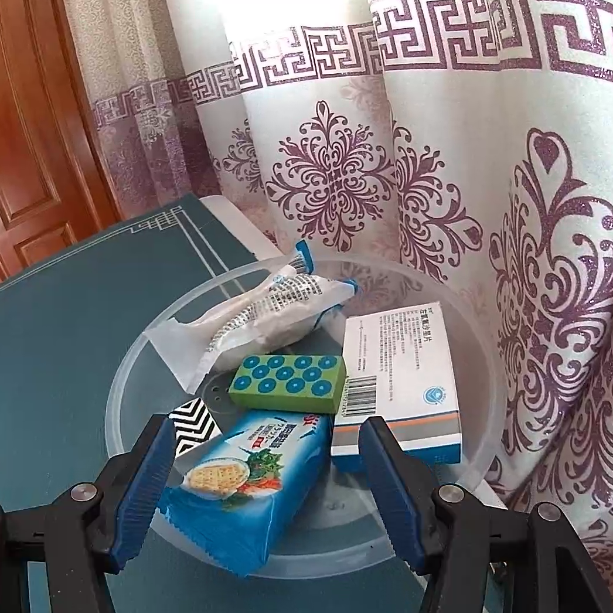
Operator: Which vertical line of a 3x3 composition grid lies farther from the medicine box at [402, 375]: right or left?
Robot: left
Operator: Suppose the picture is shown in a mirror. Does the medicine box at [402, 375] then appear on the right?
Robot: no
